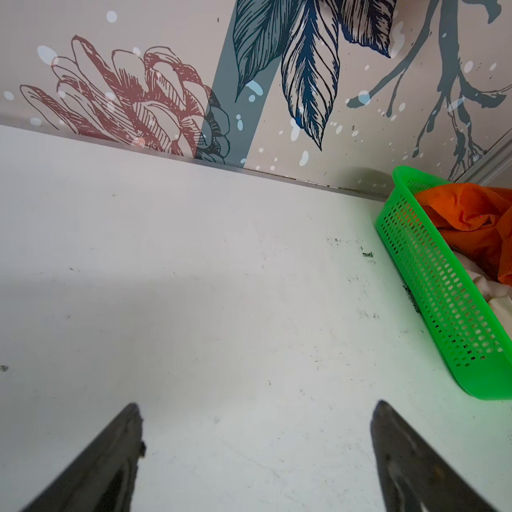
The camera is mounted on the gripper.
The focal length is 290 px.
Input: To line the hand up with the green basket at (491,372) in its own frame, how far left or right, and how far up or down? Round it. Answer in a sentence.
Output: The in-plane displacement from the gripper axis to the green basket at (491,372) amounts to 11 inches to the right and 7 inches down.
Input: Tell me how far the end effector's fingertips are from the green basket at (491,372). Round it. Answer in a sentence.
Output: The gap from the gripper tips to the green basket at (491,372) is around 15 inches.
